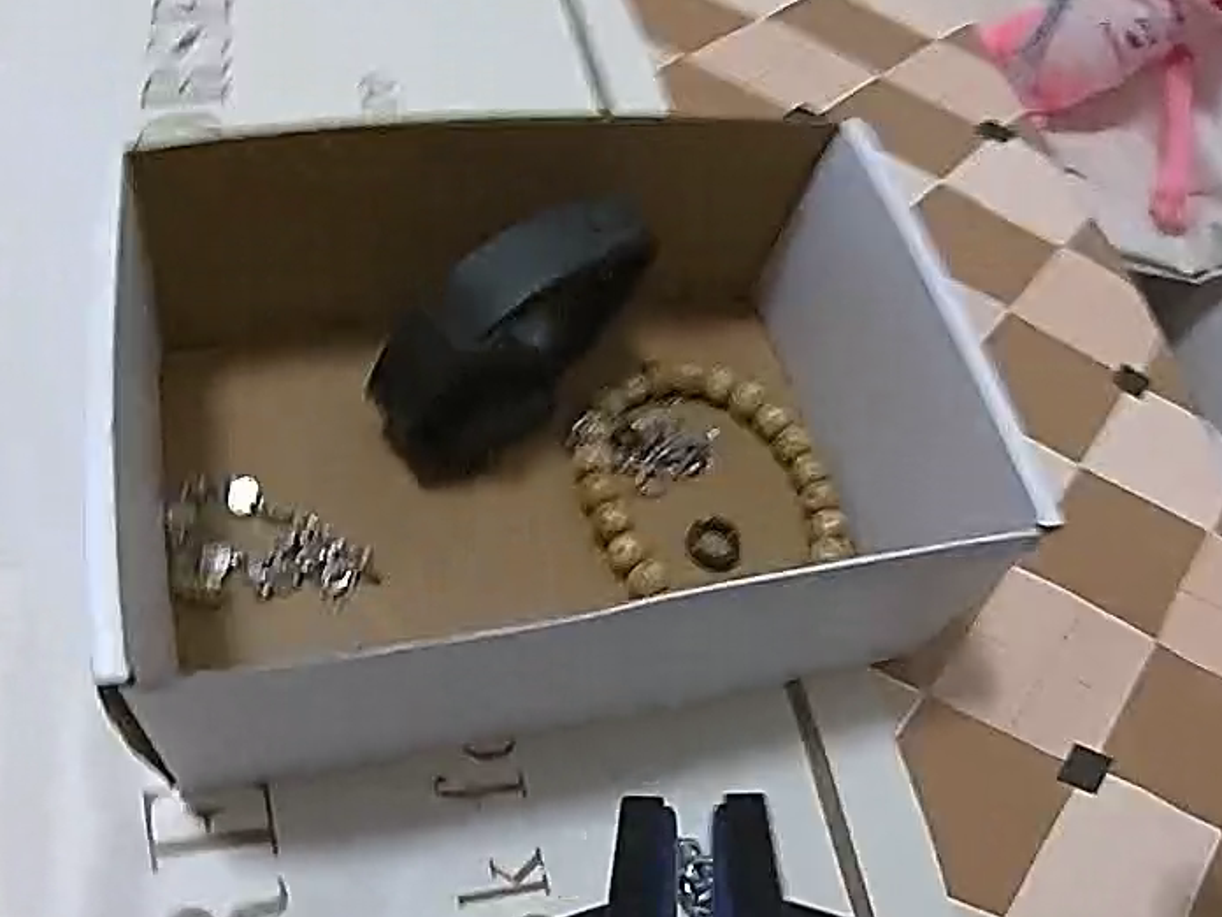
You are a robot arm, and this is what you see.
the black watch near x=513, y=334 maximum length: 79 millimetres.
closer to camera (the black watch near x=513, y=334 vs the open white cardboard box near x=531, y=685): The open white cardboard box.
